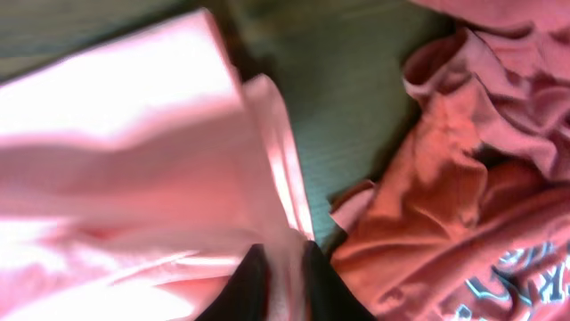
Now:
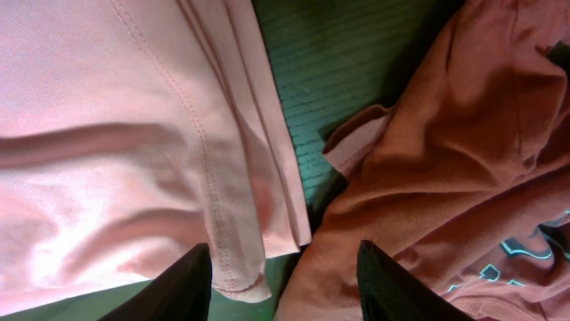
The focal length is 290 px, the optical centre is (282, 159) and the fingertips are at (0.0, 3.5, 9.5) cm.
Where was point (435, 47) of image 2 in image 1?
[403, 146]
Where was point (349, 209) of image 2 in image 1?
[349, 256]
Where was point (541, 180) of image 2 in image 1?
[482, 236]
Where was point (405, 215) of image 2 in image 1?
[390, 261]
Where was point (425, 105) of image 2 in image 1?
[400, 182]
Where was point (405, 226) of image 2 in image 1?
[391, 270]
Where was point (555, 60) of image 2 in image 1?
[477, 158]
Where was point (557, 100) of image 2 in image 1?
[479, 183]
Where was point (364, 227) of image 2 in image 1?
[360, 270]
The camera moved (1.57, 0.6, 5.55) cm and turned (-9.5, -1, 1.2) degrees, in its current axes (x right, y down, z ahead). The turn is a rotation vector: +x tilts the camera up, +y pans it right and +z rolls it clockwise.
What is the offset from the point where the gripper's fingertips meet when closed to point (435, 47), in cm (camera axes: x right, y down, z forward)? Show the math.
Match in image 1: (403, 146)
Lens distortion: small
Corrected for the turn = (403, 146) rotated by (9.5, 1, -1.2) degrees = (411, 94)
Disparity in y = 94 - 47 = 47 px
Pixels from centre = 94 - 159 = -65 px
Depth = (focal length · move down - pixels from centre · move ahead) / disparity = (290 · 0.6 - (-65) · 5.55) / 47 = (174 - (-360.75)) / 47 = 534.75 / 47 = 11.4 cm
Right of the camera = (x - centre x) · depth / focal length = (435 - 282) · 11.4 / 290 = 6.0 cm
Down from the camera = (y - centre y) · depth / focal length = (47 - 159) · 11.4 / 290 = -4.4 cm
Offset = (right, down, depth) - fingertips = (6.0, -4.4, 11.4) - (0.0, 3.5, 9.5) = (6.0, -7.9, 1.9) cm
Would the fingertips close on that exact spot? no
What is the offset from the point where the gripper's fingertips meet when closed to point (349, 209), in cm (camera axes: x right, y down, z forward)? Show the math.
Match in image 1: (349, 256)
Lens distortion: small
Corrected for the turn = (349, 256) rotated by (9.5, 1, -1.2) degrees = (353, 204)
Disparity in y = 204 - 209 = -5 px, too small to triangulate
Depth by eye ≈ 14.6 cm
Right of the camera = (x - centre x) · depth / focal length = (349 - 282) · 14.6 / 290 = 3.4 cm
Down from the camera = (y - centre y) · depth / focal length = (209 - 159) · 14.6 / 290 = 2.5 cm
Offset = (right, down, depth) - fingertips = (3.4, 2.5, 14.6) - (0.0, 3.5, 9.5) = (3.4, -1.0, 5.1) cm
Would the fingertips close on that exact spot? no
